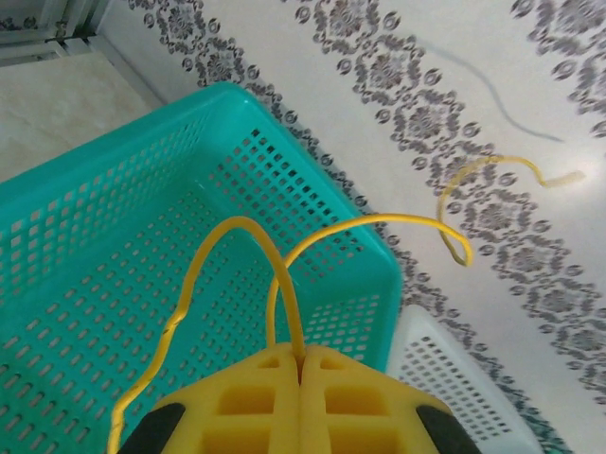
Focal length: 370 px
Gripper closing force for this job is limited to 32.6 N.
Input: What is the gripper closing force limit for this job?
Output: 32.6 N
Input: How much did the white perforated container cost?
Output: Can't tell from the photo.
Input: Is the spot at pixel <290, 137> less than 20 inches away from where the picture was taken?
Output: Yes
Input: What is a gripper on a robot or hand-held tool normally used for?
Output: Grasping and holding objects.
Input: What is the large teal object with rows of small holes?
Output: It is a perforated plastic basket.
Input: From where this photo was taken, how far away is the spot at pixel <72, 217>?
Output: 9.0 inches
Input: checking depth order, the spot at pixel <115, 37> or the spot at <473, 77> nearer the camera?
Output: The spot at <473, 77>
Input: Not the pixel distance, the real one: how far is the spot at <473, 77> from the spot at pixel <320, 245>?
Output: 8.3 inches
